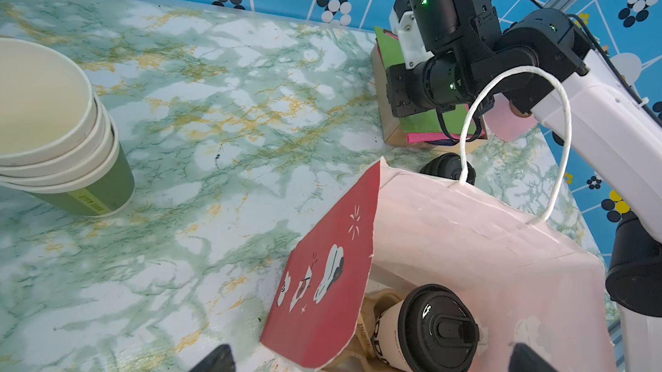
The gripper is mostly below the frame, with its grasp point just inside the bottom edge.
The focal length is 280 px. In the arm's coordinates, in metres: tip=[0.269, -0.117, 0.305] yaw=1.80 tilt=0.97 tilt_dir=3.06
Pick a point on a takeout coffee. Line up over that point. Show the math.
Takeout coffee: at (429, 333)
Where the gripper would land: (335, 354)
Offset right in the picture ≈ 0.133 m
Offset up in the picture ≈ 0.009 m
Picture right, in the arm's axes = (cos(yaw), sin(yaw)) = (cos(1.80), sin(1.80)) = (-0.227, 0.974)
Picture up, in the arm's axes = (-sin(yaw), cos(yaw)) = (-0.974, -0.227)
Move = offset right × picture right + offset up × picture up = 0.133 × (-0.227, 0.974) + 0.009 × (-0.974, -0.227) = (-0.039, 0.127) m
Target = tip + move = (0.269, -0.117) + (-0.039, 0.127) = (0.230, 0.010) m
Length of the move = √((-0.039)² + 0.127²) = 0.133 m
Already lined up (within 0.02 m)? 0.133 ≥ 0.02, so no
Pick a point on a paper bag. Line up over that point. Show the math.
Paper bag: at (472, 247)
Where the gripper would land: (335, 354)
Offset right in the picture ≈ 0.156 m
Offset up in the picture ≈ 0.079 m
Picture right, in the arm's axes = (cos(yaw), sin(yaw)) = (cos(1.80), sin(1.80)) = (-0.227, 0.974)
Picture up, in the arm's axes = (-sin(yaw), cos(yaw)) = (-0.974, -0.227)
Move = offset right × picture right + offset up × picture up = 0.156 × (-0.227, 0.974) + 0.079 × (-0.974, -0.227) = (-0.112, 0.134) m
Target = tip + move = (0.269, -0.117) + (-0.112, 0.134) = (0.157, 0.017) m
Length of the move = √((-0.112)² + 0.134²) = 0.175 m
Already lined up (within 0.02 m)? 0.175 ≥ 0.02, so no
